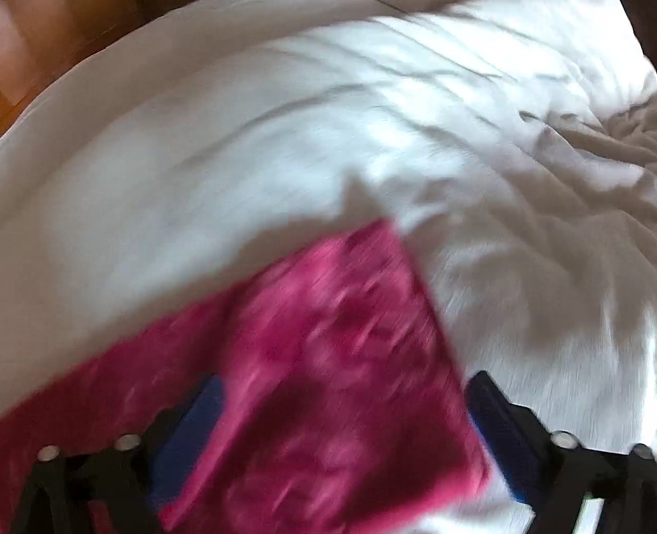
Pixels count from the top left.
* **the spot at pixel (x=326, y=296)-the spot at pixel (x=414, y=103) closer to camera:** spot at pixel (x=326, y=296)
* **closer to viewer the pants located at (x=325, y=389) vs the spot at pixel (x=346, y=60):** pants located at (x=325, y=389)
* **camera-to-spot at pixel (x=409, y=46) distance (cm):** 27.2
